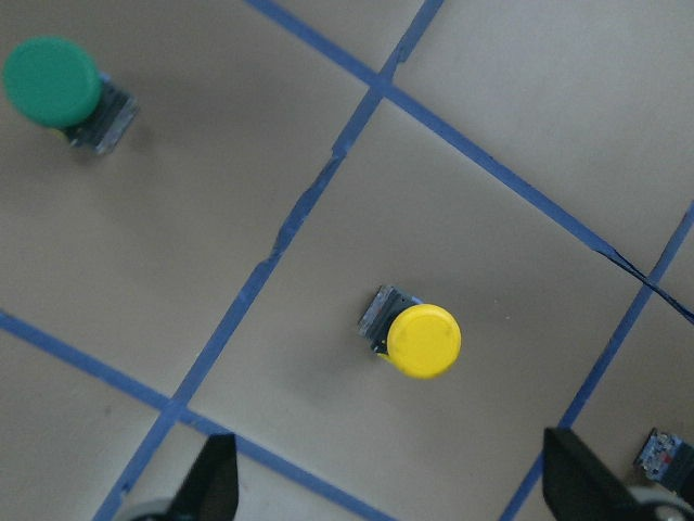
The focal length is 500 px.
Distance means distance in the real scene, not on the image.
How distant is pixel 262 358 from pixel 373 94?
178 millimetres

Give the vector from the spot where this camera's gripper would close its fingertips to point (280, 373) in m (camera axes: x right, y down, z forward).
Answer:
(-0.057, 0.013, 0.156)

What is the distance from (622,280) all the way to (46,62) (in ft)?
1.206

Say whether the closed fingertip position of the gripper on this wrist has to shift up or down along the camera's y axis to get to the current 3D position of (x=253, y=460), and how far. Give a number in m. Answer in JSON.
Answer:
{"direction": "down", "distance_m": 0.069}

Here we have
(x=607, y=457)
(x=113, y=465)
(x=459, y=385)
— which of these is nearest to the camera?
(x=113, y=465)

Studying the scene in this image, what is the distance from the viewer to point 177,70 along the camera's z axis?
288mm

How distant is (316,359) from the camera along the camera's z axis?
1.047 ft

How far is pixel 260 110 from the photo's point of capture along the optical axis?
0.985 feet

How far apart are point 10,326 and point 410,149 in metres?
0.258

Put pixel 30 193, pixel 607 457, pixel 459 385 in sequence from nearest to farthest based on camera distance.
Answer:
1. pixel 30 193
2. pixel 459 385
3. pixel 607 457

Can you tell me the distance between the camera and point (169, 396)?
30.4 cm

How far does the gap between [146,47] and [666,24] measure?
1.125 feet

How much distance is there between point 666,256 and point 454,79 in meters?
0.201

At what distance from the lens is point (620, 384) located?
1.191ft

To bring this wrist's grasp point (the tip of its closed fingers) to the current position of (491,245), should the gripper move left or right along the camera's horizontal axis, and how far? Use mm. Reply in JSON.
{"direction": "right", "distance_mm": 82}

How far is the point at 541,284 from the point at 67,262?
29.9 centimetres

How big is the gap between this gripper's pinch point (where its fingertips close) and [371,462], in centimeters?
18.9

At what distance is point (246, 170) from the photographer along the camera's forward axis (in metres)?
0.302

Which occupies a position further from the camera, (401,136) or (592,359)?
(592,359)

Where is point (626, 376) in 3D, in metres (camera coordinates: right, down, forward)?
(0.198, 0.086, 0.363)

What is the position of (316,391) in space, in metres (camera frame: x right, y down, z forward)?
(-0.024, 0.086, 0.321)

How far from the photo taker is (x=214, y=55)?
0.292 m

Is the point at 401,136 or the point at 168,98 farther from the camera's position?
the point at 401,136

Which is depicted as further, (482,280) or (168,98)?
(482,280)

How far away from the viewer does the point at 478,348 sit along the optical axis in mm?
340

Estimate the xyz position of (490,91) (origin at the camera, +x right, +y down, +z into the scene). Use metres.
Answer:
(0.089, -0.108, 0.327)

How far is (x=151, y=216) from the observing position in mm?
293
